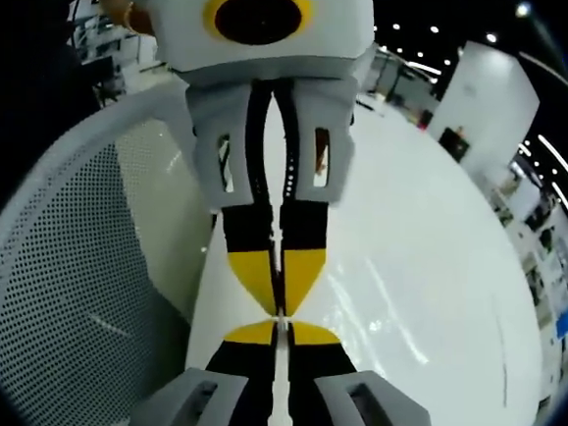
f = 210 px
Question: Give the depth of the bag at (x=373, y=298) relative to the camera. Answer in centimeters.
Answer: 21.5 cm

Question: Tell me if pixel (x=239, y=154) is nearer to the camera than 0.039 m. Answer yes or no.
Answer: no

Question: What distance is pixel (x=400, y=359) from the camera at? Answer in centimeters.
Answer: 16.4 cm

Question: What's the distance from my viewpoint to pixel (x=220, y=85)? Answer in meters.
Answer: 0.079 m

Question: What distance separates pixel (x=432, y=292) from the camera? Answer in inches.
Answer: 9.4 in

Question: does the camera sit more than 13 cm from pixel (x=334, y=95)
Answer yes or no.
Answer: no

